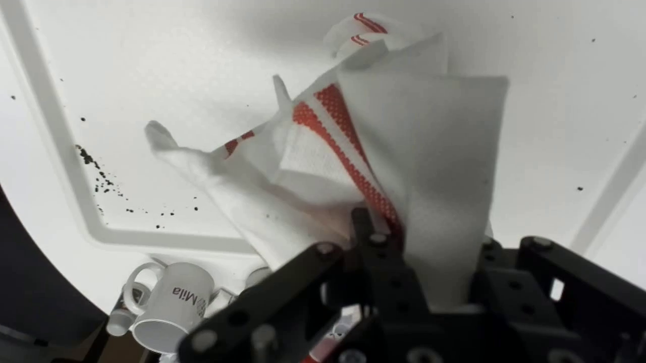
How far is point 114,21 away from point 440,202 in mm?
362

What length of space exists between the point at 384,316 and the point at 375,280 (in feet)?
0.049

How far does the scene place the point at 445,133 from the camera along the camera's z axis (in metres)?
0.125

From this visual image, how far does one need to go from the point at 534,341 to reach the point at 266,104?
34.9cm

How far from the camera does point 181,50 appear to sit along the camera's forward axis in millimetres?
360

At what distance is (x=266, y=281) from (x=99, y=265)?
560 mm

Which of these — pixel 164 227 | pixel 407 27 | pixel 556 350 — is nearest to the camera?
pixel 556 350

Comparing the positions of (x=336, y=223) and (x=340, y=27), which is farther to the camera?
(x=340, y=27)

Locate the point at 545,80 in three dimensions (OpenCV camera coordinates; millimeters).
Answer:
(216, -99, 360)

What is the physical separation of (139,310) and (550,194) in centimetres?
53.5

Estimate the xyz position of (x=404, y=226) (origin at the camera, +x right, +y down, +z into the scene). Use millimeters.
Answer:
(30, 16, 136)

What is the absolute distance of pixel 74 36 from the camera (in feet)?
1.176

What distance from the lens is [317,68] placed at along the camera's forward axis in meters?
0.364

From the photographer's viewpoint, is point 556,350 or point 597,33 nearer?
point 556,350

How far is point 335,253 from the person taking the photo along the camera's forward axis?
0.394ft

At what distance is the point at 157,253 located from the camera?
1.730 feet

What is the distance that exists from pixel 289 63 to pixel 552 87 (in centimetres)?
25.9

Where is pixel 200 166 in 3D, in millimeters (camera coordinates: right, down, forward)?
(-57, -8, 172)

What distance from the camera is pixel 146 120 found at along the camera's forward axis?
1.335 feet

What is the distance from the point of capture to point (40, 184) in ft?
1.544

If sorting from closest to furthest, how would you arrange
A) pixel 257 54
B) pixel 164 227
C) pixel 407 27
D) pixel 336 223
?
pixel 336 223 → pixel 407 27 → pixel 257 54 → pixel 164 227

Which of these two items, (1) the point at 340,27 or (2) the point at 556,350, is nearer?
(2) the point at 556,350

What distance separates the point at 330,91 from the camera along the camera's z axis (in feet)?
0.506
